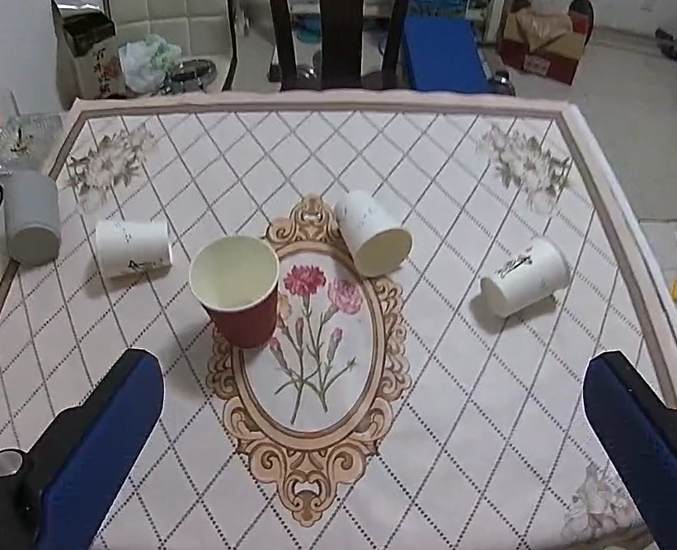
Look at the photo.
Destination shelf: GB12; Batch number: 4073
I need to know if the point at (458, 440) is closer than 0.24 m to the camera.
no

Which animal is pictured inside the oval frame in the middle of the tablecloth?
The oval frame shows flowers, not an animal.

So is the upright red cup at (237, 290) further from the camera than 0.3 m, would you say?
yes

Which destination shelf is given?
The destination shelf is GB12.

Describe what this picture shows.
A table with a patterned cloth holds a red cup and several white cups lying on their sides, with two blue and black gripper fingers at the lower edges and a chair and boxes behind.

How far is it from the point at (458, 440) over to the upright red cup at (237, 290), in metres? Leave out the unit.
0.270

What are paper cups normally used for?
They are normally used for holding drinks.

